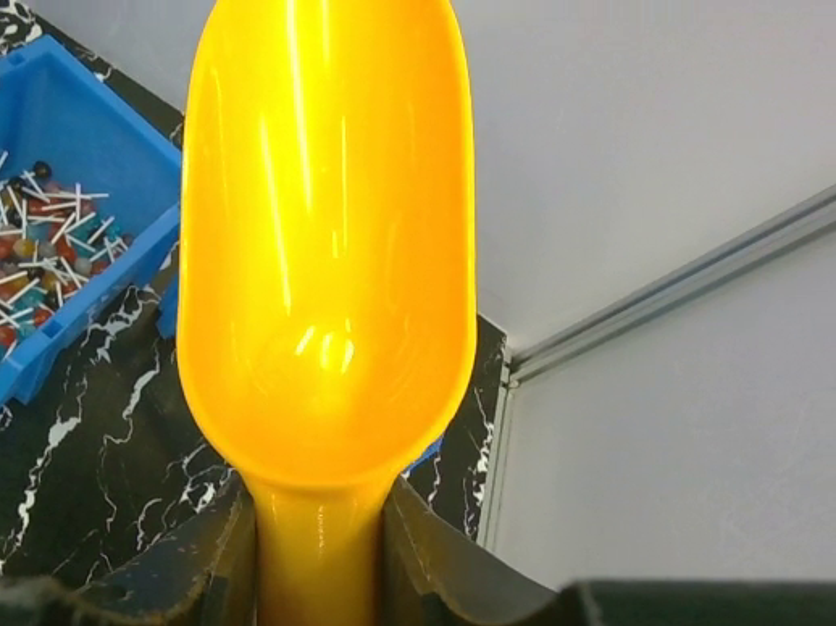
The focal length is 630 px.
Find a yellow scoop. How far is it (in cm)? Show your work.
Pixel: (326, 242)
Endpoints: (183, 387), (465, 387)
Span in the image = 465 − 183 = 282 px
Real span ≈ 5.1 cm
Distance = focal length × real span ÷ span in the image = 630 × 5.1 ÷ 282 = 11.4 cm
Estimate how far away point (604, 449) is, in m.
0.605
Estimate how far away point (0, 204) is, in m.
0.471
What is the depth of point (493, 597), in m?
0.075
